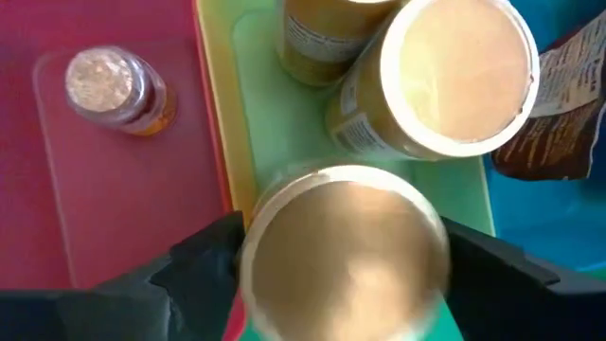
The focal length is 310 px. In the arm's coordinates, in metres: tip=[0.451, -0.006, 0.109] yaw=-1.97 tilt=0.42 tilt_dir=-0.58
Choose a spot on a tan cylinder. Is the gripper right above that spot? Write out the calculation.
Tan cylinder: at (342, 251)
Spot straight below the gripper: (335, 225)
Offset right in the picture ≈ -0.004 m
Offset up in the picture ≈ -0.004 m
Picture right, in the arm's axes = (cos(yaw), sin(yaw)) = (cos(-1.97), sin(-1.97)) = (-0.389, -0.921)
Picture up, in the arm's axes = (-sin(yaw), cos(yaw)) = (0.921, -0.389)
Move = offset right * picture right + offset up * picture up = -0.004 * (-0.389, -0.921) + (-0.004) * (0.921, -0.389) = (-0.002, 0.005) m
Goal = tip + move = (0.451, -0.006) + (-0.002, 0.005) = (0.449, -0.001) m
Distance to move = sqrt((-0.002)^2 + 0.005^2) = 0.005 m
Lined up (within 0.02 m)? 0.005 < 0.02, so yes
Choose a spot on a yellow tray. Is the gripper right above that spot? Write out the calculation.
Yellow tray: at (248, 133)
Spot straight below the gripper: (335, 225)
Offset right in the picture ≈ -0.041 m
Offset up in the picture ≈ 0.050 m
Picture right, in the arm's axes = (cos(yaw), sin(yaw)) = (cos(-1.97), sin(-1.97)) = (-0.389, -0.921)
Picture up, in the arm's axes = (-sin(yaw), cos(yaw)) = (0.921, -0.389)
Move = offset right * picture right + offset up * picture up = -0.041 * (-0.389, -0.921) + 0.050 * (0.921, -0.389) = (0.062, 0.018) m
Goal = tip + move = (0.451, -0.006) + (0.062, 0.018) = (0.513, 0.012) m
Distance to move = sqrt(0.062^2 + 0.018^2) = 0.065 m
Lined up (within 0.02 m)? 0.065 >= 0.02, so no
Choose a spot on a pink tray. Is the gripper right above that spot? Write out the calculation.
Pink tray: at (66, 180)
Spot straight below the gripper: (335, 225)
Offset right in the picture ≈ -0.157 m
Offset up in the picture ≈ 0.017 m
Picture right, in the arm's axes = (cos(yaw), sin(yaw)) = (cos(-1.97), sin(-1.97)) = (-0.389, -0.921)
Picture up, in the arm's axes = (-sin(yaw), cos(yaw)) = (0.921, -0.389)
Move = offset right * picture right + offset up * picture up = -0.157 * (-0.389, -0.921) + 0.017 * (0.921, -0.389) = (0.077, 0.138) m
Goal = tip + move = (0.451, -0.006) + (0.077, 0.138) = (0.528, 0.132) m
Distance to move = sqrt(0.077^2 + 0.138^2) = 0.158 m
Lined up (within 0.02 m)? 0.158 >= 0.02, so no
